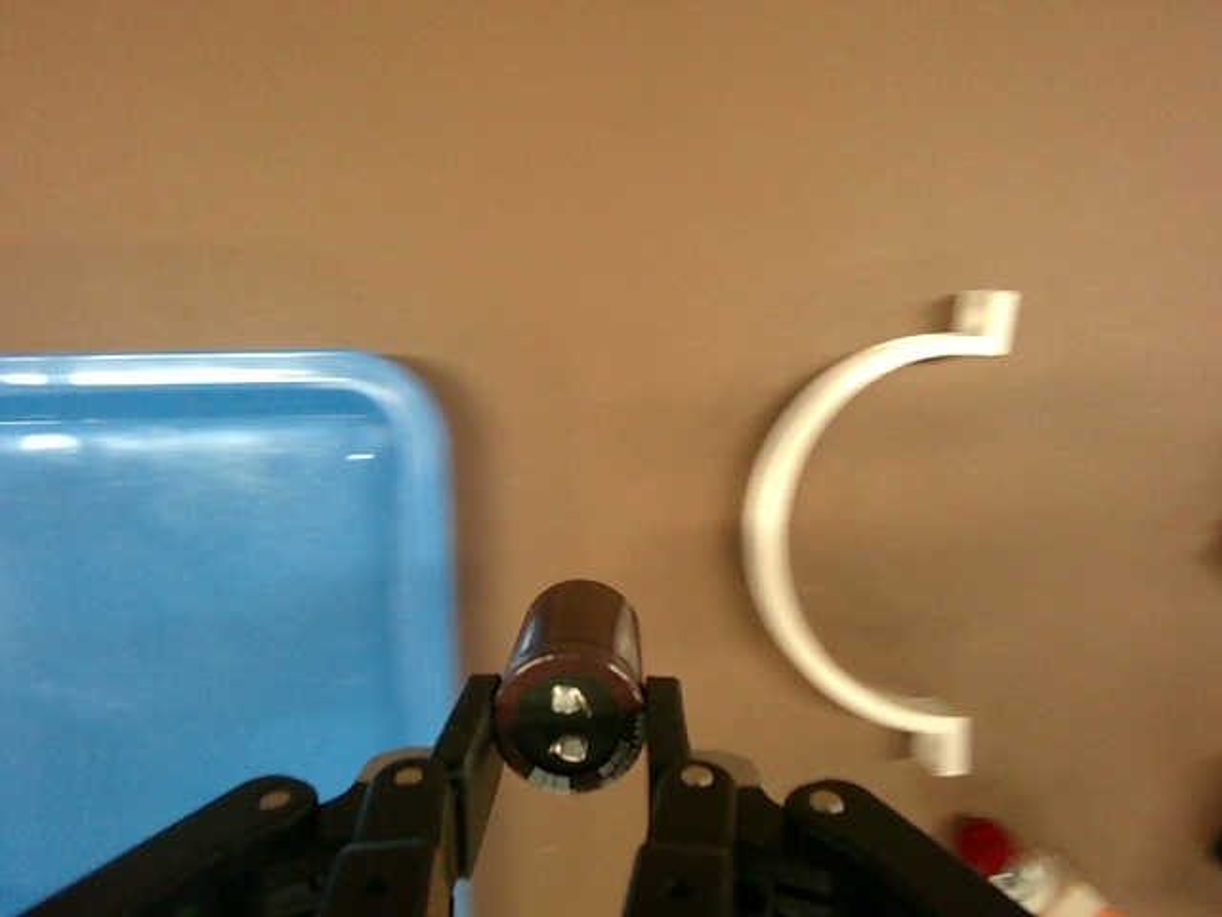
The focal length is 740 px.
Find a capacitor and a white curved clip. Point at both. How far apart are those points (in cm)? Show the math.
Capacitor: pixel (569, 698), depth ≈ 14.1 cm
White curved clip: pixel (986, 314), depth ≈ 29.4 cm
Difference in the image plane ≈ 18.8 cm
Depth difference = 29.4 − 14.1 = 15.3 cm
Straight-line distance = √(difference in the image plane² + depth difference²) = √(18.8² + 15.3²) = 24.2 cm
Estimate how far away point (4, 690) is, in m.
0.29
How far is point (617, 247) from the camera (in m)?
0.29
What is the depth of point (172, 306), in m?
0.28
